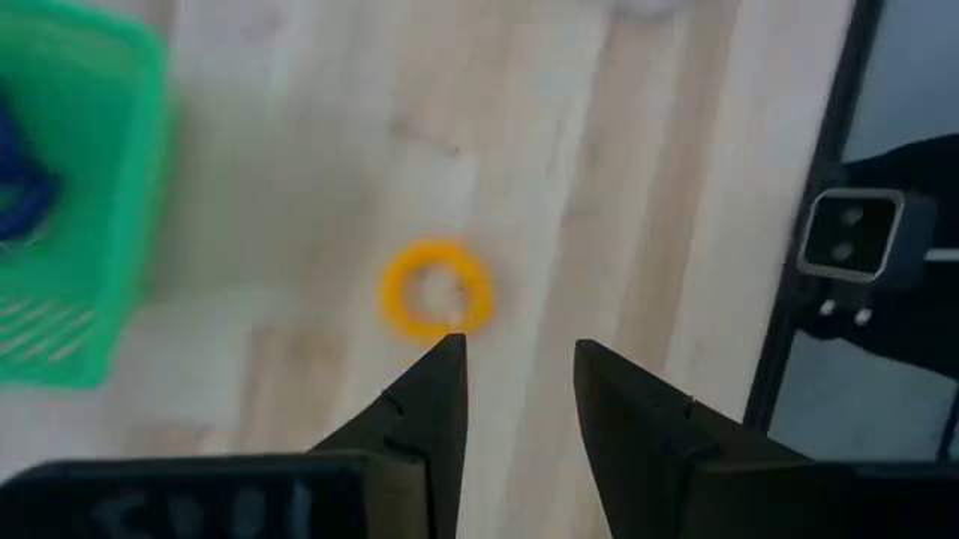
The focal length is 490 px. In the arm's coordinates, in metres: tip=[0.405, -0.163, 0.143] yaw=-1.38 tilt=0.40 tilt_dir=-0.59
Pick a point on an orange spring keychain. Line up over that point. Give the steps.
Orange spring keychain: at (441, 253)
Going straight down, the gripper lands at: (423, 292)
Error right in the image ~ 0.008 m
Error up in the image ~ 0.020 m
Image right, in the arm's axes = (cos(yaw), sin(yaw)) = (cos(-1.38), sin(-1.38)) = (0.190, -0.982)
Image up, in the arm's axes = (-sin(yaw), cos(yaw)) = (0.982, 0.190)
Move = error right * image right + error up * image up = 0.008 * (0.190, -0.982) + 0.020 * (0.982, 0.190) = (0.021, -0.004) m
New position = tip + move = (0.405, -0.163) + (0.021, -0.004) = (0.426, -0.167) m
Distance to move = sqrt(0.021**2 + (-0.004)**2) = 0.021 m
Lined up to begin with (within 0.02 m)? 0.021 >= 0.02, so no
